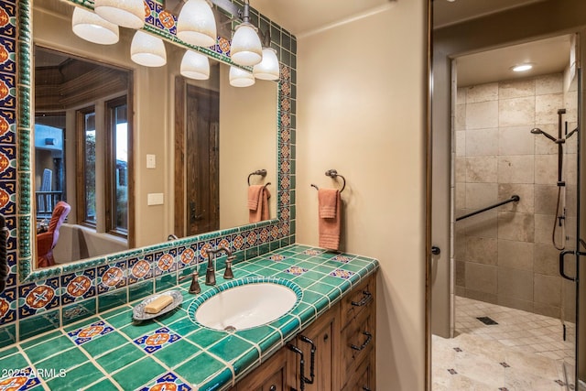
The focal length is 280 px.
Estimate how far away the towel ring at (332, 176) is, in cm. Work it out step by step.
Edge pixels: (310, 184), (345, 188)
Real span ≈ 20.6 cm
Span in the image = sqrt((345 - 310)^2 + (188 - 184)^2) = 35 px
Depth = focal length * real span / span in the image = 280 * 20.6 / 35 = 164.8 cm
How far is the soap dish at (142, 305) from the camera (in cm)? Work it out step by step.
Edge pixels: (132, 314), (183, 297)
Real span ≈ 17.8 cm
Span in the image = sqrt((183 - 132)^2 + (314 - 297)^2) = 54 px
Depth = focal length * real span / span in the image = 280 * 17.8 / 54 = 92.3 cm
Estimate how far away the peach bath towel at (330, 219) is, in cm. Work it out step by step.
Edge pixels: (329, 188), (330, 249)
Real span ≈ 35.0 cm
Span in the image = sqrt((330 - 329)^2 + (249 - 188)^2) = 61 px
Depth = focal length * real span / span in the image = 280 * 35.0 / 61 = 160.7 cm
